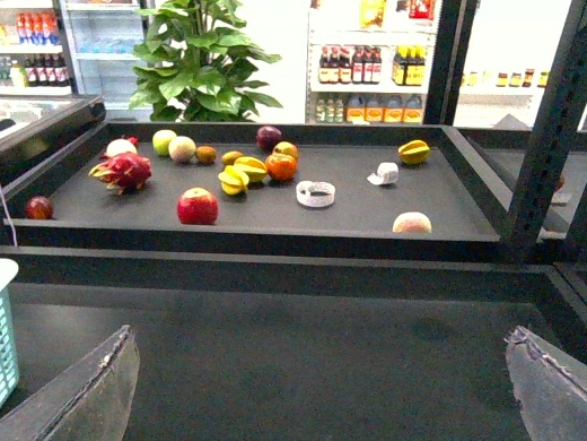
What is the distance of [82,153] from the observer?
1327 mm

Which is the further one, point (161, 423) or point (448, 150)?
point (448, 150)

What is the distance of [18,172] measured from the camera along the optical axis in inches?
43.45

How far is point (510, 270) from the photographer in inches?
31.21

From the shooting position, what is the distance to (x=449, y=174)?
1309mm

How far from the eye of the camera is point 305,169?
133.4 centimetres

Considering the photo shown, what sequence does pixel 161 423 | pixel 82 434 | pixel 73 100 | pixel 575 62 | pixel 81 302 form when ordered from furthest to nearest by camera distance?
pixel 73 100 → pixel 81 302 → pixel 575 62 → pixel 161 423 → pixel 82 434

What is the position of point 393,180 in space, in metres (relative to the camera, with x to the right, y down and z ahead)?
(0.270, -0.108, 1.235)

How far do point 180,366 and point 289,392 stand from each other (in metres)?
0.171

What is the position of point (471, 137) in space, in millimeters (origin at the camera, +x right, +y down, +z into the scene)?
(599, -280, 1548)

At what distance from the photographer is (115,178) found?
1.144m

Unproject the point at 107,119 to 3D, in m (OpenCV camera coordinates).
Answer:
(-0.638, -0.347, 1.526)

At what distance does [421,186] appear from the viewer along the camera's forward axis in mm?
1237

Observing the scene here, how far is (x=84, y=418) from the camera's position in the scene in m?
0.074

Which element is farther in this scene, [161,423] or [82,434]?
[161,423]

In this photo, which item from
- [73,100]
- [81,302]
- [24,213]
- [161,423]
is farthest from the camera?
[73,100]

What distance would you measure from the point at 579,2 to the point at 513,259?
0.418 metres

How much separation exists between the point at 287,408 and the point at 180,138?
957 mm

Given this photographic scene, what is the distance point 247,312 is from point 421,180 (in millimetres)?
709

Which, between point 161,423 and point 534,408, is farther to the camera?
point 161,423

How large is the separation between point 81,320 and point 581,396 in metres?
0.803

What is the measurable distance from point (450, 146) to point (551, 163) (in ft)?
2.221

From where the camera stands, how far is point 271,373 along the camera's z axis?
65.8cm
